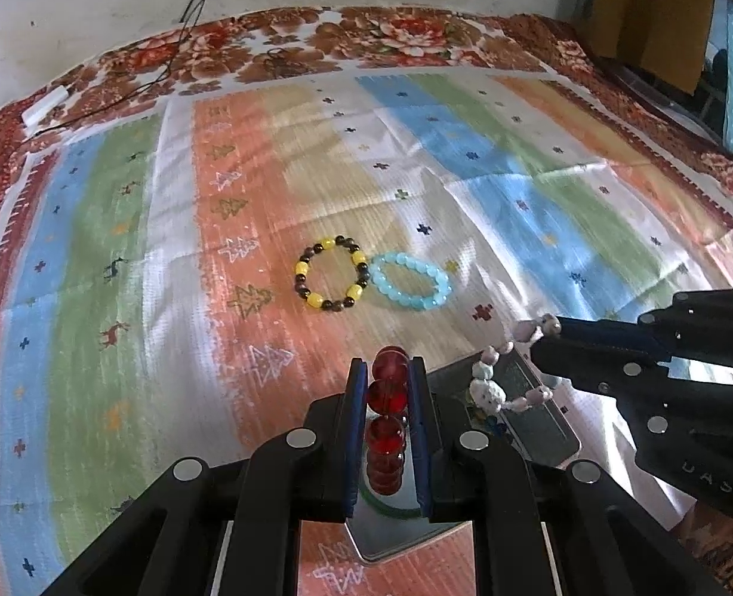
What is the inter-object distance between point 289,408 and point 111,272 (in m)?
0.248

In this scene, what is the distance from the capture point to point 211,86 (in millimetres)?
604

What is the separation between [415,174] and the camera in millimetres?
436

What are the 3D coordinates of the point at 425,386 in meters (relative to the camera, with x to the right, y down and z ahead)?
(0.017, 0.025, 0.101)

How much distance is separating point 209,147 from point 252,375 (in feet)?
1.200

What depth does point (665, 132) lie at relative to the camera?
65.8 cm

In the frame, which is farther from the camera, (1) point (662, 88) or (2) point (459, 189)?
(1) point (662, 88)

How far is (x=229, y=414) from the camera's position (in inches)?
9.93

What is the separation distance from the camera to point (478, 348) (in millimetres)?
297

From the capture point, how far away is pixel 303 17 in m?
0.737

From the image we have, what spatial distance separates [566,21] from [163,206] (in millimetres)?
1474

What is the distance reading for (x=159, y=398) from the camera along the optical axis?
252 mm

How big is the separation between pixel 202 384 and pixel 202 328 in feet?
0.179

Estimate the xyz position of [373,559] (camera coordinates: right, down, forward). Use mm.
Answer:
(1, 128, 146)

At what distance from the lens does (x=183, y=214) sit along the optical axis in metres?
0.385

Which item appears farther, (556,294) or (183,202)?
(183,202)

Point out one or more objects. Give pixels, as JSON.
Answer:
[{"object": "light blue bracelet", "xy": [410, 282]}, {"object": "pale bracelet", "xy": [505, 377]}, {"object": "green ring", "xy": [391, 510]}]

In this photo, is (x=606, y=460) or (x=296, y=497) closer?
(x=296, y=497)
